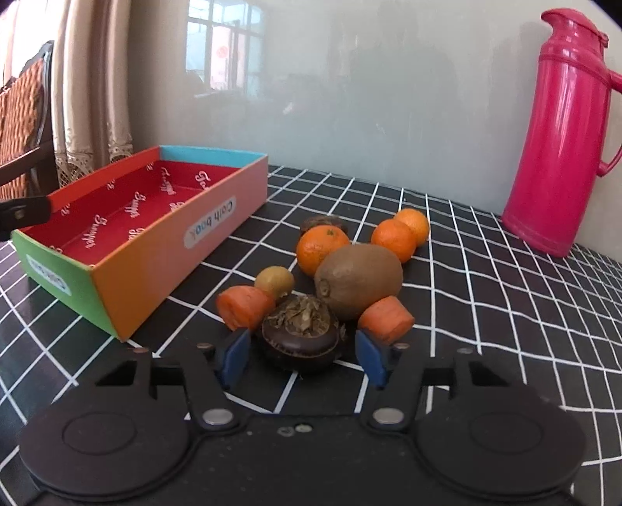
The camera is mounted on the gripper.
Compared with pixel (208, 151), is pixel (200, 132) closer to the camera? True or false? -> False
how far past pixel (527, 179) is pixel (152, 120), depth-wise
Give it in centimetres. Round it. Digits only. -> 23
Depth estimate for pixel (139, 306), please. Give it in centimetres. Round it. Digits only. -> 16
